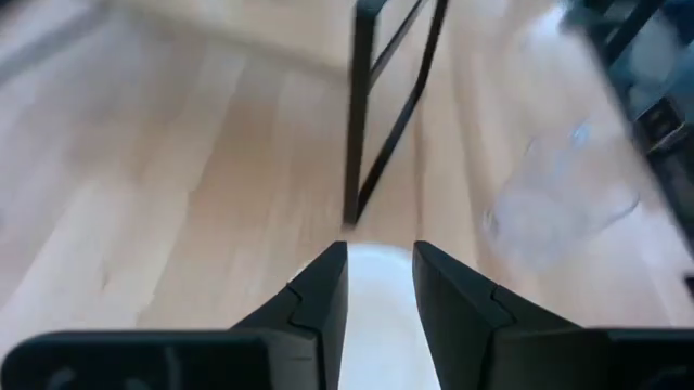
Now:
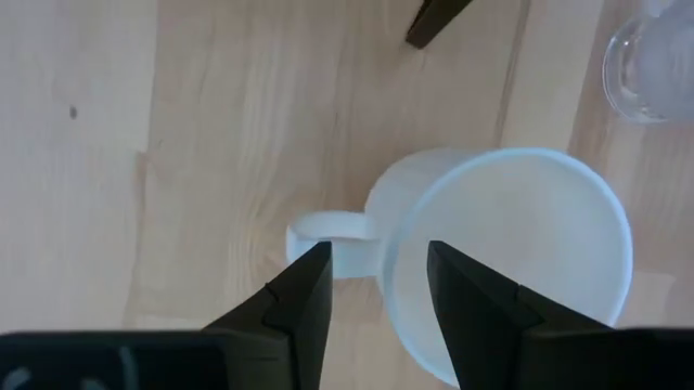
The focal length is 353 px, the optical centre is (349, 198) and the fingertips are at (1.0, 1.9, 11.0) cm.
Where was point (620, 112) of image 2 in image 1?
[499, 254]
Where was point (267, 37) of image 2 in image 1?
[252, 230]
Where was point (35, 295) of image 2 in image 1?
out of view
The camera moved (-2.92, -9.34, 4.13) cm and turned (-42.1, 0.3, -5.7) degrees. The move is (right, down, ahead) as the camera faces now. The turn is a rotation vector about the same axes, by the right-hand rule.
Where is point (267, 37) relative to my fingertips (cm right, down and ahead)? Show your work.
Match in image 1: (252, 230)
Lens distortion: small
Without the rotation = (252, 230) rotated by (42.1, -0.3, 5.7) degrees = (237, -82)
Shift in y = -82 - 37 = -119 px
Pixels from centre = -82 - 198 = -280 px
Depth = (focal length × move down - pixels from centre × move ahead) / shift = (353 × (-9.34) - (-280) × 4.13) / (-119) = (-3297.02 - (-1156.4)) / (-119) = -2140.62 / (-119) = 18.0 cm
Right of the camera = (x - centre x) × depth / focal length = (267 - 349) × 18.0 / 353 = -4.2 cm
Down from the camera = (y - centre y) × depth / focal length = (37 - 198) × 18.0 / 353 = -8.2 cm
Offset = (right, down, depth) - fingertips = (-4.2, -8.2, 18.0) - (1.0, 1.9, 11.0) = (-5.2, -10.1, 7.0) cm
Between the fingers? no
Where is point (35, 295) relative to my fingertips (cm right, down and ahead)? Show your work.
Match in image 1: out of view, so can't triangulate
Depth ≈ 19.1 cm
Right of the camera ≈ -17.3 cm
Down from the camera ≈ 5.3 cm
Offset = (right, down, depth) - fingertips = (-17.3, 5.3, 19.1) - (1.0, 1.9, 11.0) = (-18.3, 3.4, 8.1) cm
Between the fingers? no
